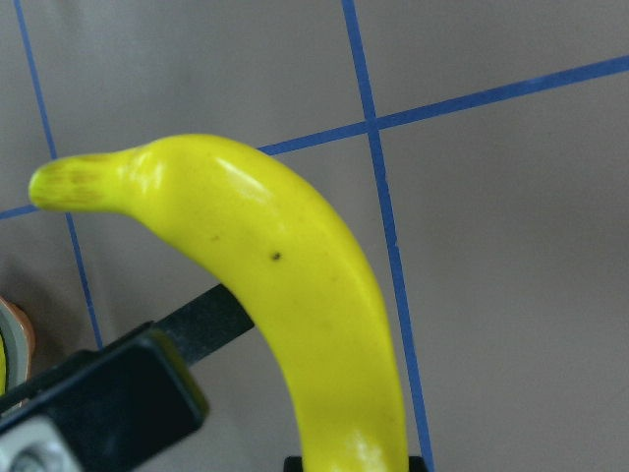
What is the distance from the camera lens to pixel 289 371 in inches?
4.44

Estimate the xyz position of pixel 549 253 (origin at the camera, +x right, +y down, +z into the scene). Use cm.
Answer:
(17.9, 1.4, 34.4)

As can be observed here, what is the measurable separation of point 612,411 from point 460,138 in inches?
9.44

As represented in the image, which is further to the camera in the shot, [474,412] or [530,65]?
[474,412]

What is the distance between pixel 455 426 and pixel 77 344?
1.575 ft

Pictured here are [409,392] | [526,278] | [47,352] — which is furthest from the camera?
[47,352]

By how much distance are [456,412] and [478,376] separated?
0.041m

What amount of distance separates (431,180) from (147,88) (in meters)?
0.309

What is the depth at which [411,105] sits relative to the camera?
1.205ft

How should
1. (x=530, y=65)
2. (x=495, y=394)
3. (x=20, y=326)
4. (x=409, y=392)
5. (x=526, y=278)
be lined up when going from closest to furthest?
(x=530, y=65) < (x=526, y=278) < (x=495, y=394) < (x=409, y=392) < (x=20, y=326)

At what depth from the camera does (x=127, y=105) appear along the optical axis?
0.490 m

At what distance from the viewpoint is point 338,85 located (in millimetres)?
389

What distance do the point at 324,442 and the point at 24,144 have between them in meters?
0.611

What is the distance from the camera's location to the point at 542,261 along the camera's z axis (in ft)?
1.139

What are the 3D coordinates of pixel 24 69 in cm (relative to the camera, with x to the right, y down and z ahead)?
(-35.3, -20.0, 54.7)

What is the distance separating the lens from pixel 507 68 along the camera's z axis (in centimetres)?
33.4

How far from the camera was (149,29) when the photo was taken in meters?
0.460

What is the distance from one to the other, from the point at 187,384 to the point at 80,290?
0.513 meters

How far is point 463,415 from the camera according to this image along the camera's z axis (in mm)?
394

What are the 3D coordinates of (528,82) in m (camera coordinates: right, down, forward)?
(0.156, -0.111, 0.330)

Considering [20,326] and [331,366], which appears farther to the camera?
[20,326]

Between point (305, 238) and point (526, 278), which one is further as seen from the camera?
point (526, 278)

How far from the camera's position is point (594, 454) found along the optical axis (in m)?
0.355
